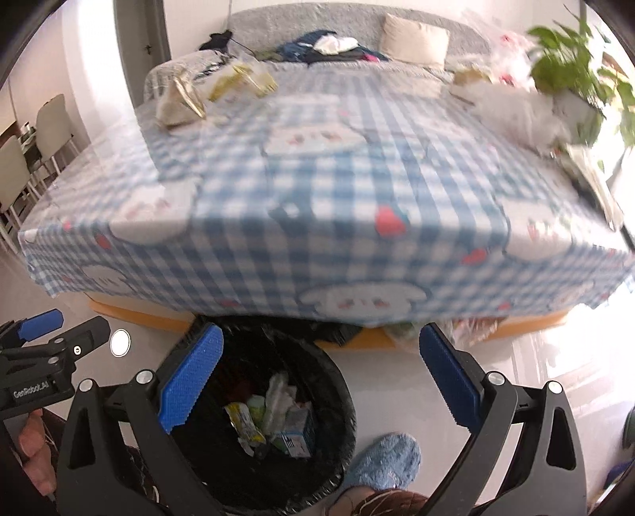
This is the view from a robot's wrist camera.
Which of these two is further from the camera: the surface at (207, 351), the surface at (368, 291)?
A) the surface at (207, 351) B) the surface at (368, 291)

B)

How do the surface at (365, 66) and the surface at (235, 101) compare, which is closer to the camera?
A) the surface at (235, 101) B) the surface at (365, 66)

A)

Depth reading at the surface at (407, 138)?
A) 40.7 inches B) 24.6 inches C) 9.0 inches D) 14.9 inches

C)

Say how far the surface at (267, 344) is from the surface at (407, 138).
A) 6.5 inches B) 12.4 inches

B)

Given the surface at (267, 344) and the surface at (369, 215), return the one farther from the camera.
A) the surface at (267, 344) B) the surface at (369, 215)

A)

Determine the distance from the surface at (369, 215) to the surface at (207, 351).
A) 1.5 inches B) 4.8 inches C) 2.7 inches D) 0.8 inches

B)

